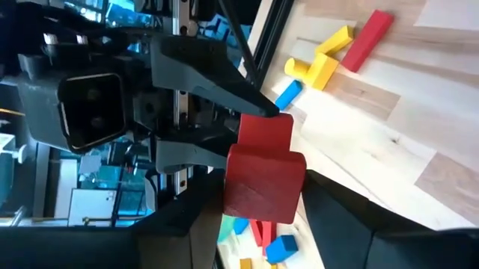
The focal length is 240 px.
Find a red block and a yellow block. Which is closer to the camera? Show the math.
Red block: at (382, 19), depth: about 34.5 cm
Yellow block: at (331, 45), depth: about 42.1 cm
Depths: 34.5 < 42.1
Answer: red block
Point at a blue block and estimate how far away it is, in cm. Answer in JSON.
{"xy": [281, 249], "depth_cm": 43.3}
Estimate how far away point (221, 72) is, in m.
0.153
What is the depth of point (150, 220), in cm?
6.0
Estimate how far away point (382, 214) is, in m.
0.064
